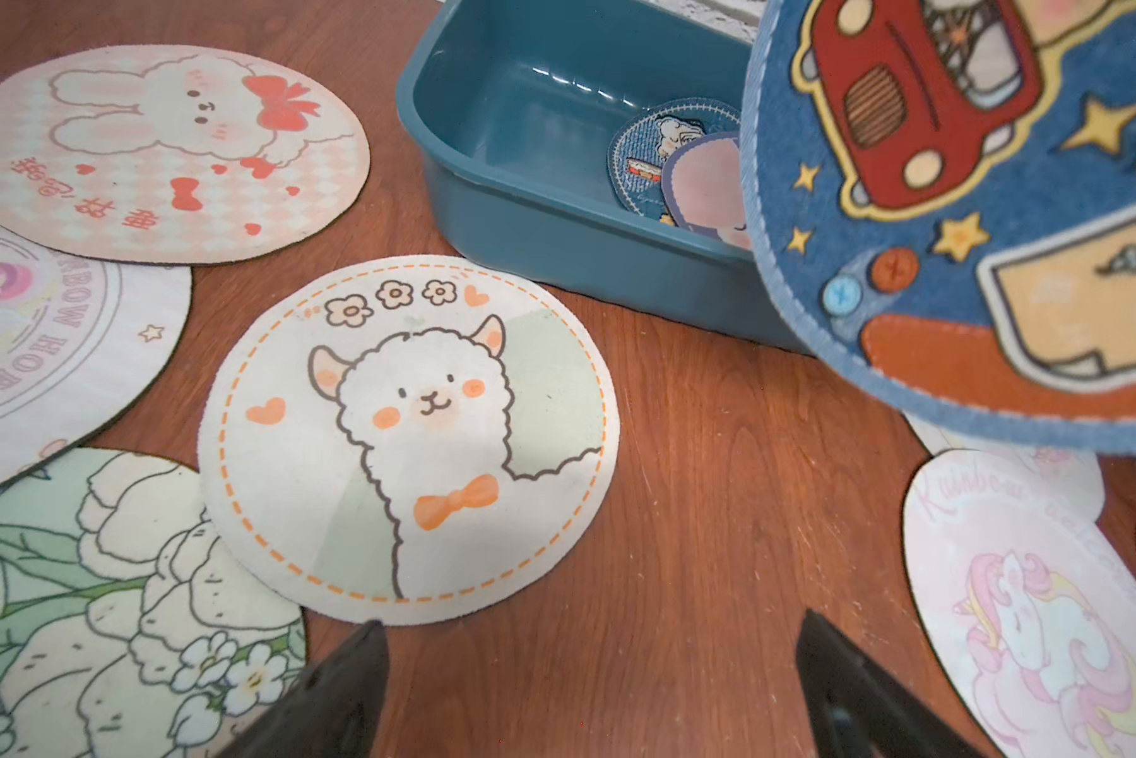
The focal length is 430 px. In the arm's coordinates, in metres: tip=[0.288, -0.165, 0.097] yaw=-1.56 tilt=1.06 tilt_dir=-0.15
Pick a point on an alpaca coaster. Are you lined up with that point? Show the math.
Alpaca coaster: pixel (410, 433)
Spot straight below the gripper: (538, 651)
Offset right in the image: about -0.063 m
Offset up in the image: about 0.078 m
Image right, in the arm's axes = (cos(yaw), sin(yaw)) = (cos(-1.56), sin(-1.56)) = (0.011, -1.000)
Image up, in the arm's axes = (-sin(yaw), cos(yaw)) = (1.000, 0.011)
Move = offset right * image right + offset up * image up = -0.063 * (0.011, -1.000) + 0.078 * (1.000, 0.011) = (0.077, 0.064) m
Goal = tip + move = (0.288, -0.165) + (0.077, 0.064) = (0.365, -0.101) m
Length of the move = sqrt(0.077^2 + 0.064^2) = 0.100 m
Lined up (within 0.02 m)? 0.100 >= 0.02, so no
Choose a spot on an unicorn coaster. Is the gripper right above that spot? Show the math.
Unicorn coaster: pixel (1041, 625)
Spot straight below the gripper: (538, 651)
Offset right in the image: about 0.276 m
Offset up in the image: about 0.014 m
Image right, in the arm's axes = (cos(yaw), sin(yaw)) = (cos(-1.56), sin(-1.56)) = (0.011, -1.000)
Image up, in the arm's axes = (-sin(yaw), cos(yaw)) = (1.000, 0.011)
Move = offset right * image right + offset up * image up = 0.276 * (0.011, -1.000) + 0.014 * (1.000, 0.011) = (0.017, -0.276) m
Goal = tip + move = (0.288, -0.165) + (0.017, -0.276) = (0.305, -0.441) m
Length of the move = sqrt(0.017^2 + (-0.276)^2) = 0.277 m
Lined up (within 0.02 m)? 0.277 >= 0.02, so no
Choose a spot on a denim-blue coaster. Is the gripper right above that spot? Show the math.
Denim-blue coaster: pixel (978, 148)
Spot straight below the gripper: (538, 651)
Offset right in the image: about 0.104 m
Offset up in the image: about 0.119 m
Image right, in the arm's axes = (cos(yaw), sin(yaw)) = (cos(-1.56), sin(-1.56)) = (0.011, -1.000)
Image up, in the arm's axes = (-sin(yaw), cos(yaw)) = (1.000, 0.011)
Move = offset right * image right + offset up * image up = 0.104 * (0.011, -1.000) + 0.119 * (1.000, 0.011) = (0.120, -0.103) m
Goal = tip + move = (0.288, -0.165) + (0.120, -0.103) = (0.408, -0.268) m
Length of the move = sqrt(0.120^2 + (-0.103)^2) = 0.158 m
Lined up (within 0.02 m)? 0.158 >= 0.02, so no
